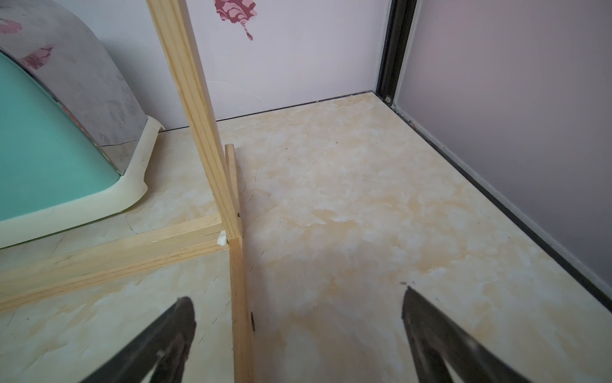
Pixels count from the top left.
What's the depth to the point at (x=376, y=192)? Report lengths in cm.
25.6 centimetres

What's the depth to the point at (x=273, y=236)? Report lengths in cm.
22.3 centimetres

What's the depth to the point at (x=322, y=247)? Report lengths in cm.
21.2 centimetres

